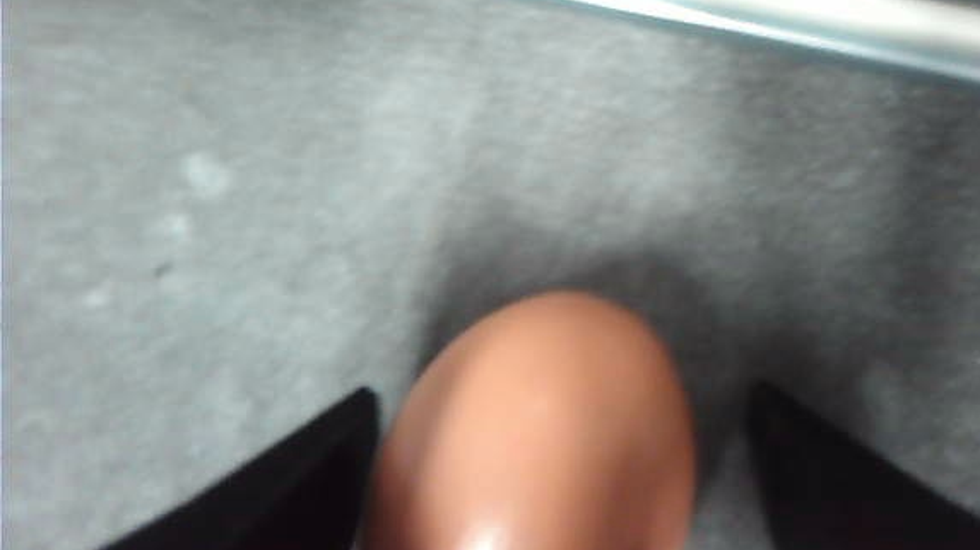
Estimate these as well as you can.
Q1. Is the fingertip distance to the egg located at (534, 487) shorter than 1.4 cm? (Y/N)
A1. N

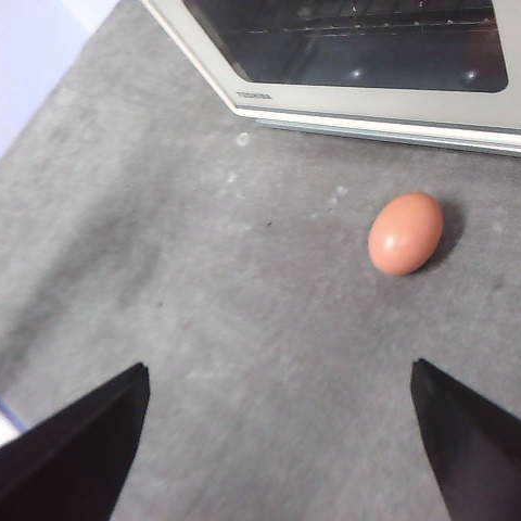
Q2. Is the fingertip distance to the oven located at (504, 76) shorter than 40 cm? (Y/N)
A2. Y

